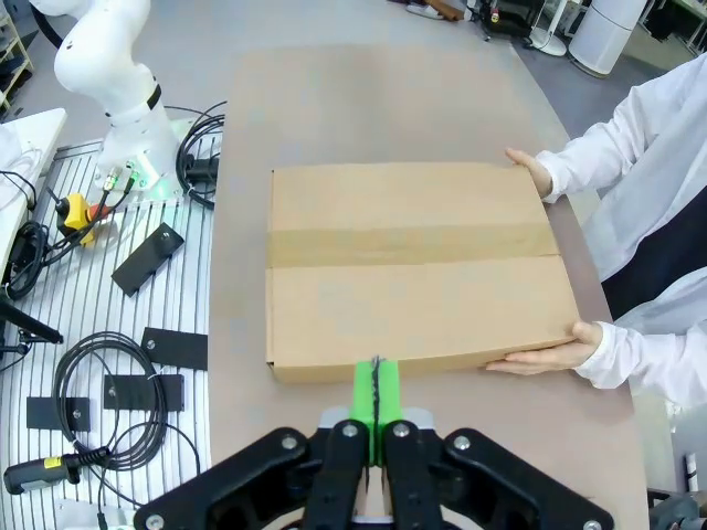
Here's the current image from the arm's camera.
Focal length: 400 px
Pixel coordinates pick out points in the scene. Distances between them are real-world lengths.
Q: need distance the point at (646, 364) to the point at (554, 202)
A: Approximately 12.0 inches
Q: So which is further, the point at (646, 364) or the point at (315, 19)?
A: The point at (315, 19)
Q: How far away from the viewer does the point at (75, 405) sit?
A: Approximately 21.0 inches
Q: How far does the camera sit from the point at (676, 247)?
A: Approximately 18.0 inches
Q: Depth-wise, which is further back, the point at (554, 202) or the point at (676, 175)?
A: The point at (554, 202)
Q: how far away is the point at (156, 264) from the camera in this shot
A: Approximately 26.1 inches
